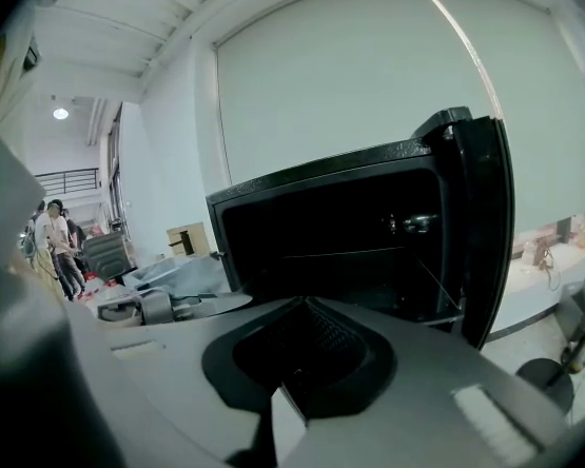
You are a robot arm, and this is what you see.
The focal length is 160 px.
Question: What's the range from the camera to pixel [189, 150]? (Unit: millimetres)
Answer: about 883 millimetres

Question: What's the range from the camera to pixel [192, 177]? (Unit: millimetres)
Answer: about 925 millimetres

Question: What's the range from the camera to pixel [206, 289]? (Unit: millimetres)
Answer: about 839 millimetres

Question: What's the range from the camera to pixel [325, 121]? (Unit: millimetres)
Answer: about 694 millimetres

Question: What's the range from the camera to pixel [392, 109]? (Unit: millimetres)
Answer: about 537 millimetres

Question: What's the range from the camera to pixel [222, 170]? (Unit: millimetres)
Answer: about 1039 millimetres

